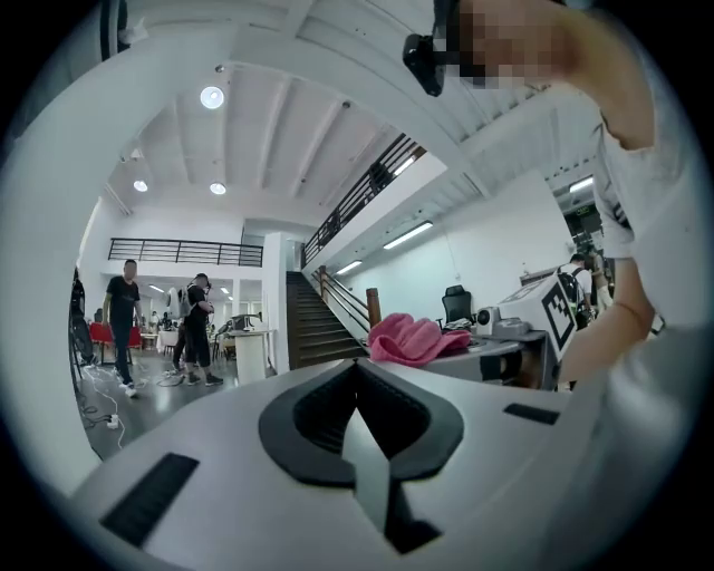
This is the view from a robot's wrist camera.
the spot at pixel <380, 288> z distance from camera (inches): 171.7
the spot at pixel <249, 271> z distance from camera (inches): 207.4
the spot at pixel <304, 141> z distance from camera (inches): 167.1
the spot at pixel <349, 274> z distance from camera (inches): 223.4
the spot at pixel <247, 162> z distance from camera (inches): 173.5
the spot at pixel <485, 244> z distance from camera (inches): 87.3
